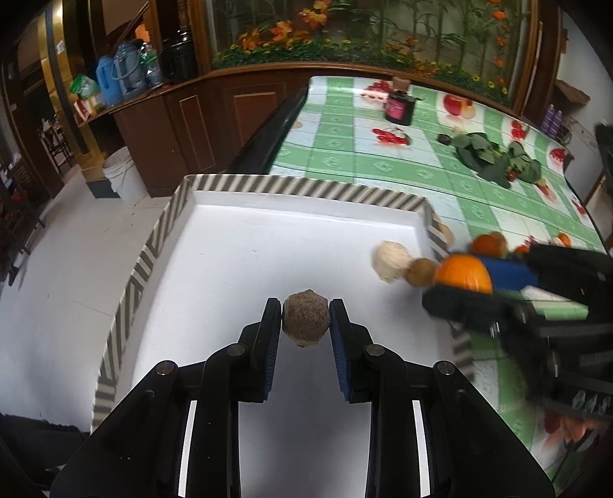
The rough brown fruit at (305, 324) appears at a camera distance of 4.2 inches.
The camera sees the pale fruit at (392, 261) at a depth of 6.7 inches.
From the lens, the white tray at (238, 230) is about 7.8 inches away.
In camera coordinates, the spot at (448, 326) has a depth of 5.5 inches.
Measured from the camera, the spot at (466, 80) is 31.6 inches away.
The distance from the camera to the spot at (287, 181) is 7.6 inches.
